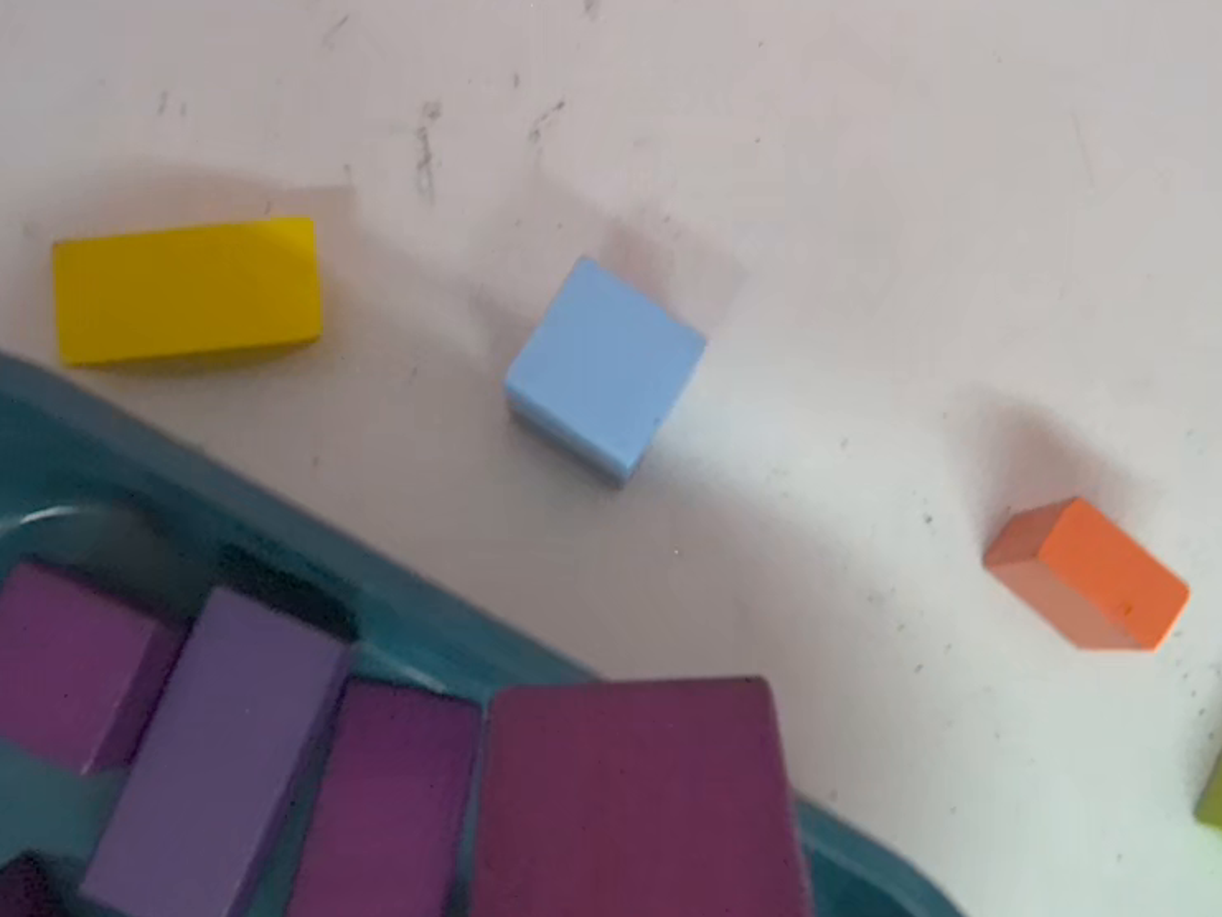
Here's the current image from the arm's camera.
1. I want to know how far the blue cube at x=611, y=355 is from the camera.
Close to 22 centimeters.
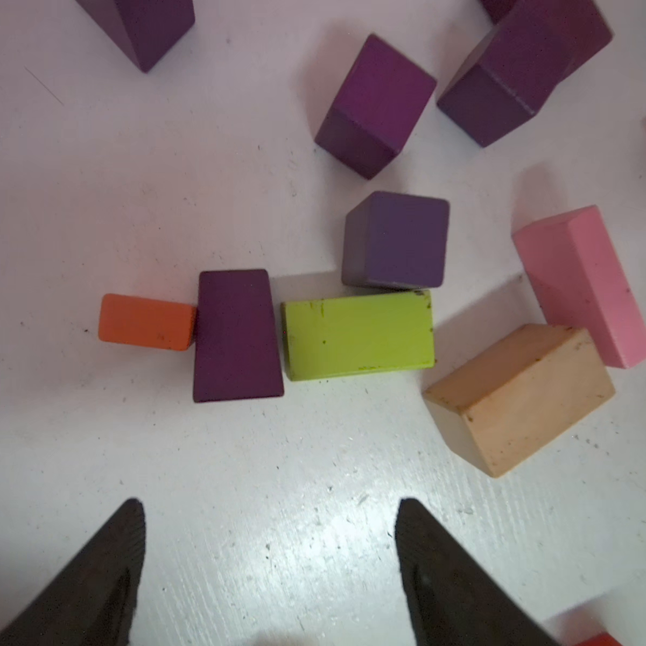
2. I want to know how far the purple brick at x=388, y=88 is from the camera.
Close to 13 centimeters.
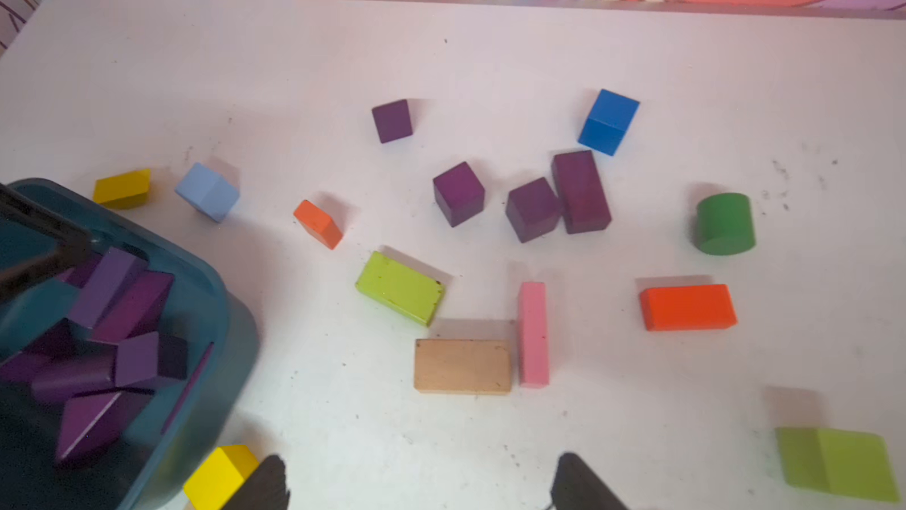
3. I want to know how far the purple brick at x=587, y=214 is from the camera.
Close to 28 centimeters.
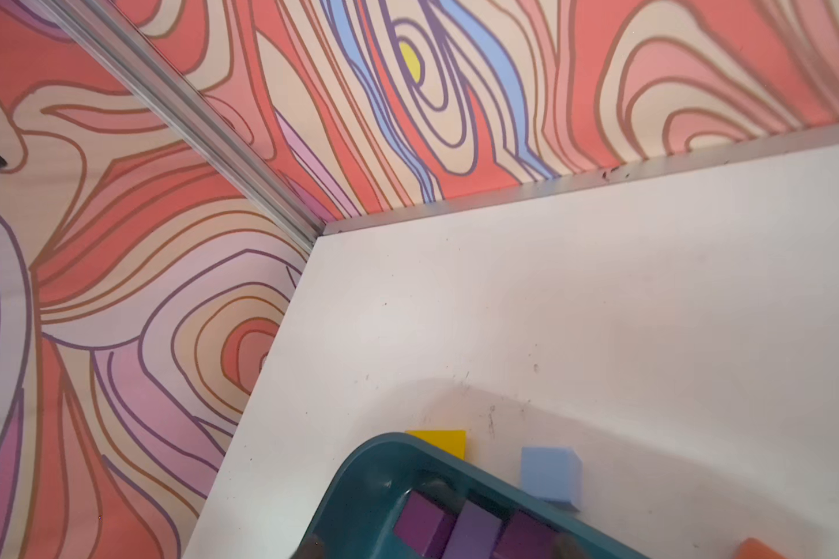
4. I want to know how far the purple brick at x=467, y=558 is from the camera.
Close to 25 centimeters.
